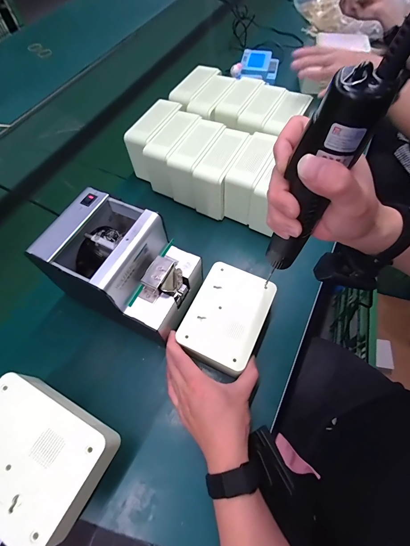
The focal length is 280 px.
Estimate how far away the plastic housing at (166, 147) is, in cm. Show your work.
Endpoints: (181, 110), (153, 191)
Real size ≈ 17.1 cm
Apparent size = √((181 - 153)² + (191 - 110)²) = 86 px
Distance = focal length · real size / apparent size = 280 · 17.1 / 86 = 55.7 cm
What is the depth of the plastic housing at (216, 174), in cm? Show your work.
Endpoints: (229, 129), (202, 214)
Real size ≈ 16.9 cm
Apparent size = √((229 - 202)² + (214 - 129)²) = 89 px
Distance = focal length · real size / apparent size = 280 · 16.9 / 89 = 53.2 cm
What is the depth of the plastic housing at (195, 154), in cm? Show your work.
Endpoints: (204, 119), (174, 200)
Real size ≈ 16.8 cm
Apparent size = √((204 - 174)² + (200 - 119)²) = 86 px
Distance = focal length · real size / apparent size = 280 · 16.8 / 86 = 54.7 cm
